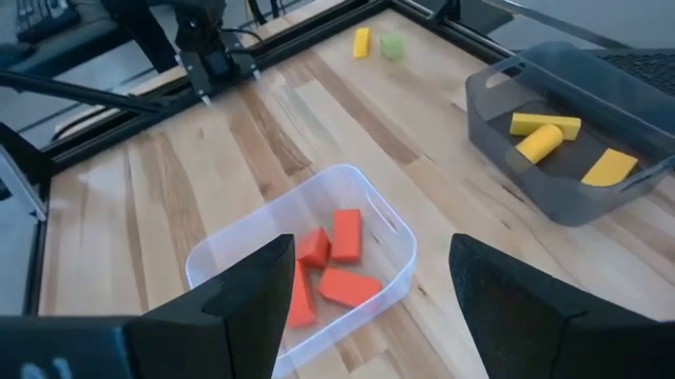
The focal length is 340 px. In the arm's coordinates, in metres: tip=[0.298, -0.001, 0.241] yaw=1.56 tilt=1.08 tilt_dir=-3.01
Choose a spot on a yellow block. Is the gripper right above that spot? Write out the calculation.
Yellow block: pixel (610, 170)
Spot straight below the gripper: below the image
Gap right in the image ≈ 0.223 m
Gap up in the image ≈ 0.195 m
Image right, in the arm's axes = (cos(yaw), sin(yaw)) = (cos(1.56), sin(1.56)) = (0.011, 1.000)
Image up, in the arm's axes = (-sin(yaw), cos(yaw)) = (-1.000, 0.011)
Move = gap right × image right + gap up × image up = 0.223 × (0.011, 1.000) + 0.195 × (-1.000, 0.011) = (-0.193, 0.225) m
Goal = tip + move = (0.298, -0.001) + (-0.193, 0.225) = (0.105, 0.224) m
Distance to move = √((-0.193)² + 0.225²) = 0.296 m
Lined up (within 0.02 m)? 0.296 ≥ 0.02, so no
